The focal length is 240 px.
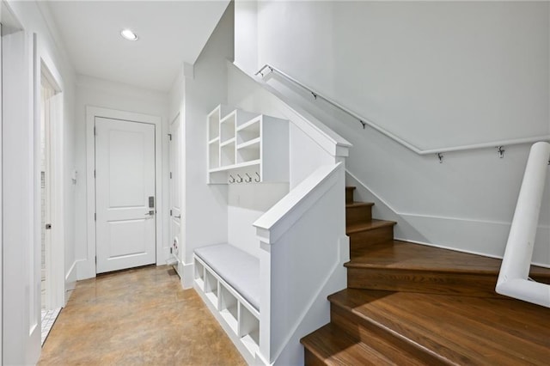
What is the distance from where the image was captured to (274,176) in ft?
6.38

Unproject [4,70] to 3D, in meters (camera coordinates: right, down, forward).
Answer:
(-1.63, -0.68, 1.44)

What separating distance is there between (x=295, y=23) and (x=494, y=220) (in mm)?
3433

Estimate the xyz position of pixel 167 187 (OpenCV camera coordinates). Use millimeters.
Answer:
(-1656, 73, 3648)

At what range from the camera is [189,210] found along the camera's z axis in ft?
9.37

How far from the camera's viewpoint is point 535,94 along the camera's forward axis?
1.56 metres

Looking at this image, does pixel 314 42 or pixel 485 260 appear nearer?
pixel 485 260

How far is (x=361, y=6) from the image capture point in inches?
100

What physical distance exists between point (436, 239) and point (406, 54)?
169 centimetres

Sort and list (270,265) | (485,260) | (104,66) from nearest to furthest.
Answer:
(270,265)
(485,260)
(104,66)

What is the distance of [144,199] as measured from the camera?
349 centimetres

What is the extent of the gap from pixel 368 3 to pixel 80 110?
3.70m

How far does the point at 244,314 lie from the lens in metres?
1.83

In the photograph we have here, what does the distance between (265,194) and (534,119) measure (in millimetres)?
2091

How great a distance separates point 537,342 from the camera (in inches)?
41.4

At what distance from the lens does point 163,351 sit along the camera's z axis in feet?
5.75

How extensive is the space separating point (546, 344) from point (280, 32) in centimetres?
434

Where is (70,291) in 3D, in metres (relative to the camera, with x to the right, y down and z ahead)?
(-2.30, 1.23, 2.68)

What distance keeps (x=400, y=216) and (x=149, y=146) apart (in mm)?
3426

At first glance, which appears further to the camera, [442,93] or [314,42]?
[314,42]

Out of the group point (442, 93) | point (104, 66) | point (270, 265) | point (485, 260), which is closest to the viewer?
point (270, 265)

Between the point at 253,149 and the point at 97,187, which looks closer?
the point at 253,149

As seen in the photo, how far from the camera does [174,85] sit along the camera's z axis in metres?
3.36
